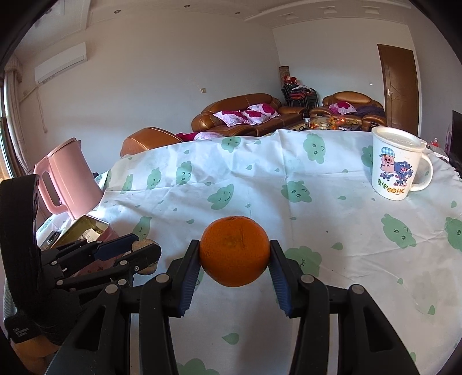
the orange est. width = 0.044 m.
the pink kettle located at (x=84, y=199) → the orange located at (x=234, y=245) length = 0.501 m.
